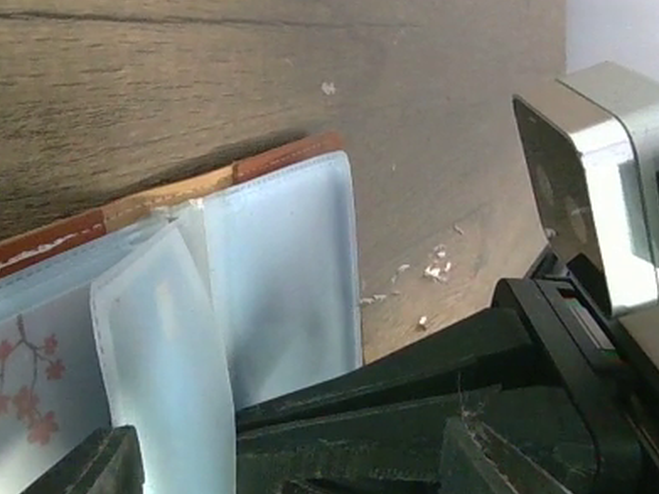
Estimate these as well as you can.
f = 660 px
How far away does the surface at (582, 250) sit from the point where this was shot? Round it.
14 centimetres
Report the depth value at the surface at (154, 238). Round it.
13 centimetres
Between the surface at (388, 140) and the surface at (76, 311), which is further from where the shot was taken?
the surface at (388, 140)
